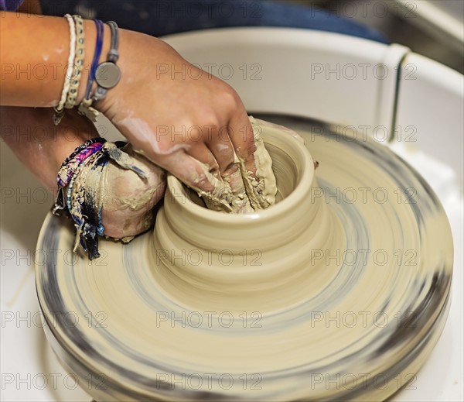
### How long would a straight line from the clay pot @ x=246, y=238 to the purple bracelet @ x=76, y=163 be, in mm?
130

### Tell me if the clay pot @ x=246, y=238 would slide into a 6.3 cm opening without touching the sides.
No

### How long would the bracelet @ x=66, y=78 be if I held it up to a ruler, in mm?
71

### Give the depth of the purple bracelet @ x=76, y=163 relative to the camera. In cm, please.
62.3

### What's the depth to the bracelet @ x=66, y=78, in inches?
22.8

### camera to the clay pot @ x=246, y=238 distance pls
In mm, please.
576

